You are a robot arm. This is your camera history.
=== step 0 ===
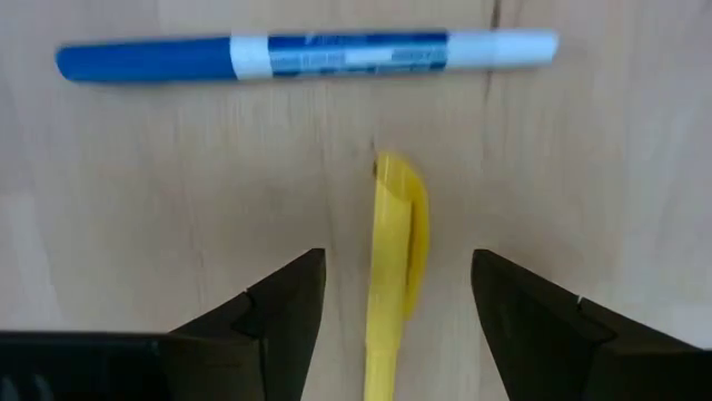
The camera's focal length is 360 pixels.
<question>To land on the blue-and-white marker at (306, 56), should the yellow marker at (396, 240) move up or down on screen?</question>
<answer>up</answer>
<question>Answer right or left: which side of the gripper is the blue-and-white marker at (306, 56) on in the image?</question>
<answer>left</answer>
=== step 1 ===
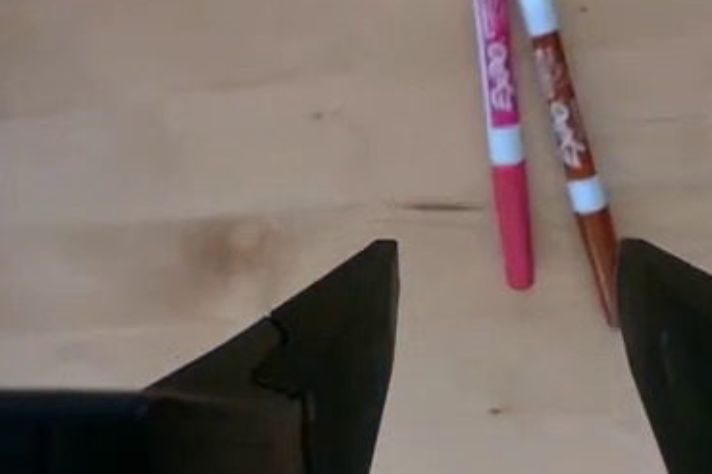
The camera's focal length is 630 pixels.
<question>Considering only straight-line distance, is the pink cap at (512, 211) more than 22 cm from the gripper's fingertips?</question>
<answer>no</answer>
